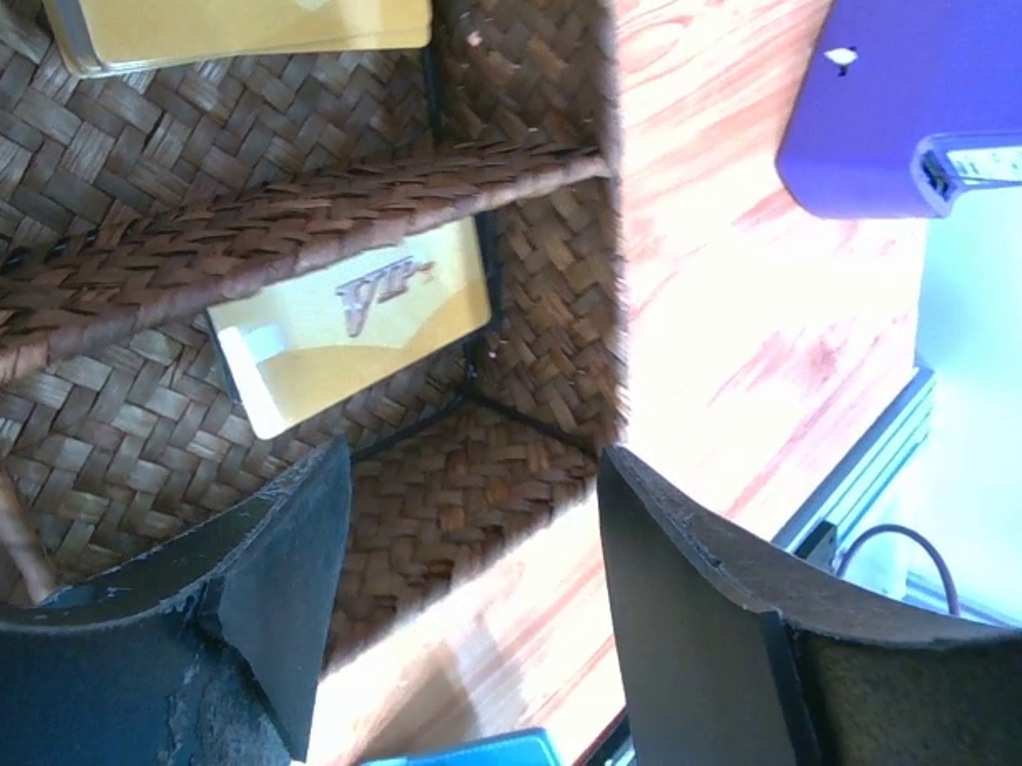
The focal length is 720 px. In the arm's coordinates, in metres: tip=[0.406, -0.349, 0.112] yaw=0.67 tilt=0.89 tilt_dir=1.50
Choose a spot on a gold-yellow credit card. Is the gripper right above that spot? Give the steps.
Gold-yellow credit card: pixel (336, 326)
Where the gripper would land: (313, 381)
Error right in the picture: about 0.008 m
Error up in the picture: about 0.014 m
Picture right, in the arm's axes = (cos(yaw), sin(yaw)) = (cos(0.67), sin(0.67)) = (0.784, 0.621)
Picture up, in the arm's axes = (-sin(yaw), cos(yaw)) = (-0.621, 0.784)
Move = error right * picture right + error up * picture up = 0.008 * (0.784, 0.621) + 0.014 * (-0.621, 0.784) = (-0.002, 0.016) m
Goal = tip + move = (0.406, -0.349) + (-0.002, 0.016) = (0.404, -0.333) m
Length of the move = sqrt((-0.002)^2 + 0.016^2) = 0.016 m
Lined up (within 0.02 m)? 0.016 < 0.02, so yes
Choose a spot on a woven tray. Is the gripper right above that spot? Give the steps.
Woven tray: pixel (9, 155)
Where the gripper would land: (313, 381)
Error right in the picture: about -0.062 m
Error up in the picture: about 0.060 m
Picture right, in the arm's axes = (cos(yaw), sin(yaw)) = (cos(0.67), sin(0.67)) = (0.784, 0.621)
Picture up, in the arm's axes = (-sin(yaw), cos(yaw)) = (-0.621, 0.784)
Move = error right * picture right + error up * picture up = -0.062 * (0.784, 0.621) + 0.060 * (-0.621, 0.784) = (-0.086, 0.009) m
Goal = tip + move = (0.406, -0.349) + (-0.086, 0.009) = (0.320, -0.340) m
Length of the move = sqrt((-0.086)^2 + 0.009^2) = 0.086 m
Lined up (within 0.02 m)? 0.086 >= 0.02, so no
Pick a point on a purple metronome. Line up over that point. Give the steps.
Purple metronome: pixel (977, 88)
Where the gripper would land: (313, 381)
Error right in the picture: about 0.317 m
Error up in the picture: about 0.097 m
Picture right, in the arm's axes = (cos(yaw), sin(yaw)) = (cos(0.67), sin(0.67)) = (0.784, 0.621)
Picture up, in the arm's axes = (-sin(yaw), cos(yaw)) = (-0.621, 0.784)
Move = error right * picture right + error up * picture up = 0.317 * (0.784, 0.621) + 0.097 * (-0.621, 0.784) = (0.188, 0.273) m
Goal = tip + move = (0.406, -0.349) + (0.188, 0.273) = (0.594, -0.076) m
Length of the move = sqrt(0.188^2 + 0.273^2) = 0.331 m
Already lined up (within 0.02 m)? 0.331 >= 0.02, so no
